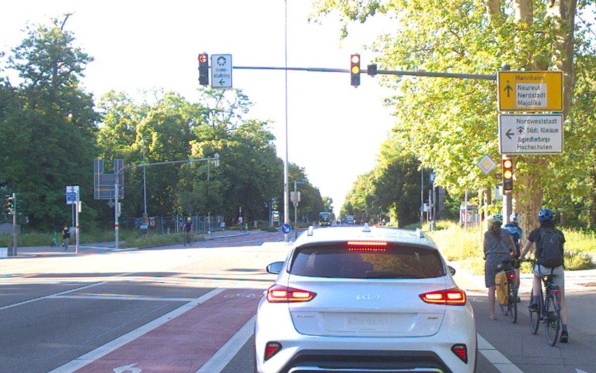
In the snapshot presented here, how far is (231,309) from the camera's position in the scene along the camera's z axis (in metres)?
14.5

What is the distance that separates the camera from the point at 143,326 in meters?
12.2

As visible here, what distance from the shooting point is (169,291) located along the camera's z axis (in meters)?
18.0

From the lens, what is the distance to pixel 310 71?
22.8m

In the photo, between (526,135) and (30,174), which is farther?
(30,174)

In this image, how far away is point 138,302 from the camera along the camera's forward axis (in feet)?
52.1

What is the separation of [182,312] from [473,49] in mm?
13452

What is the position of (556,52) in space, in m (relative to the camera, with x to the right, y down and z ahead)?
(7.91, -3.90, 24.53)

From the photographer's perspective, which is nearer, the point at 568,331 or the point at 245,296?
the point at 568,331

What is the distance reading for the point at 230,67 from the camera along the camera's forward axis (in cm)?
2302

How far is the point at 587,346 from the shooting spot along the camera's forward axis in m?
10.2

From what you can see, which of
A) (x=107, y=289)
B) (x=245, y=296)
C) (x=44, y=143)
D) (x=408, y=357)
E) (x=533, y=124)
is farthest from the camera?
(x=44, y=143)

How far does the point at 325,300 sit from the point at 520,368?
11.6 ft

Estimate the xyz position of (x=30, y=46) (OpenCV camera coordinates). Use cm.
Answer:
(-2016, -1003, 6481)

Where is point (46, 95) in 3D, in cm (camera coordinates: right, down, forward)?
(-1875, -648, 6389)

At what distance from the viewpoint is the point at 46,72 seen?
2500 inches

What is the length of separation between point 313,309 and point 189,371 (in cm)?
294

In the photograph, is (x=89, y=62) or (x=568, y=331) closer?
(x=568, y=331)

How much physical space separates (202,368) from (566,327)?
4997mm

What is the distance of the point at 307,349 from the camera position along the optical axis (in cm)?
610

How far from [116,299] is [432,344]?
443 inches

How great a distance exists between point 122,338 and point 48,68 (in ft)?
188

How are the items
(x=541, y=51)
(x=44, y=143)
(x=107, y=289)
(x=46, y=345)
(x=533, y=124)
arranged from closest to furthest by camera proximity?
(x=46, y=345) → (x=107, y=289) → (x=533, y=124) → (x=541, y=51) → (x=44, y=143)
